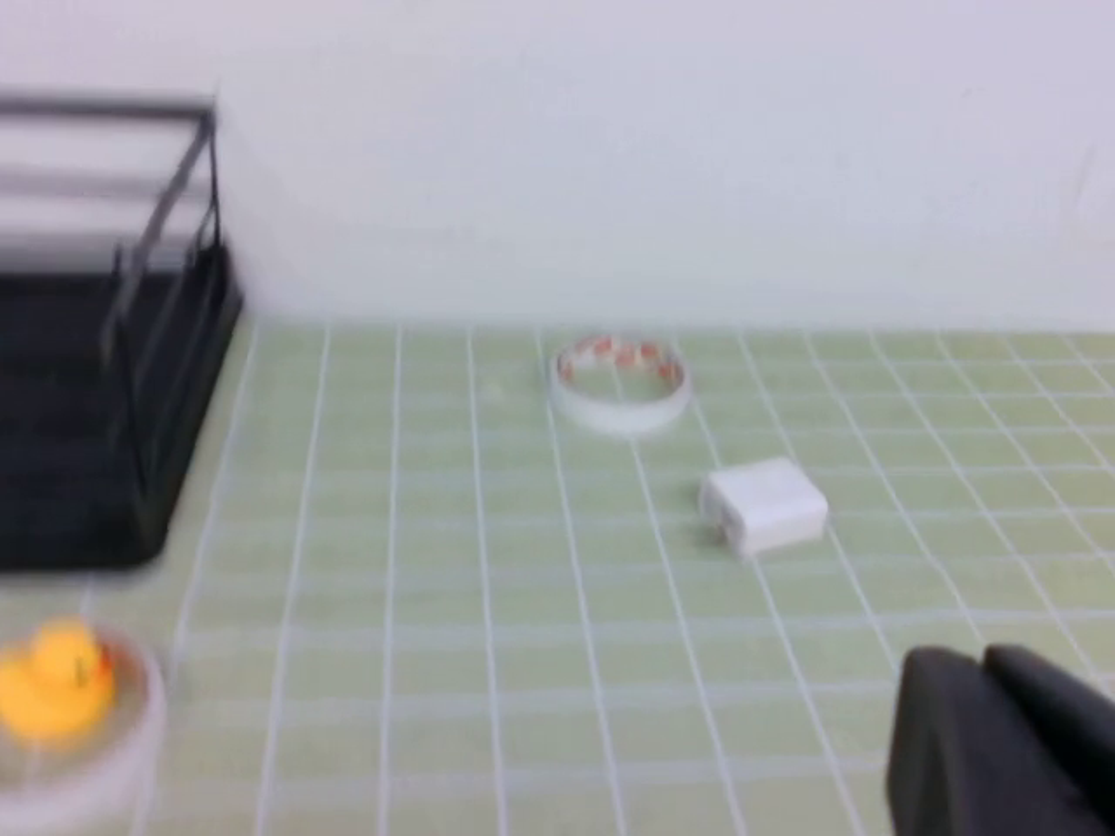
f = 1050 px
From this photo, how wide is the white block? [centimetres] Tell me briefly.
Just about 6.2 cm.

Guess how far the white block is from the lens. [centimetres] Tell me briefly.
Roughly 55.6 cm.

